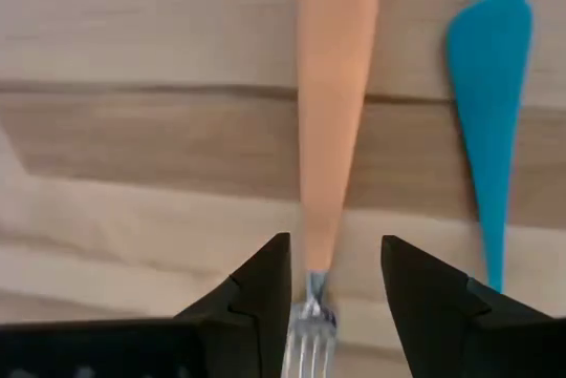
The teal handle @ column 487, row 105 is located 5.9 cm from the end effector's fingertips.
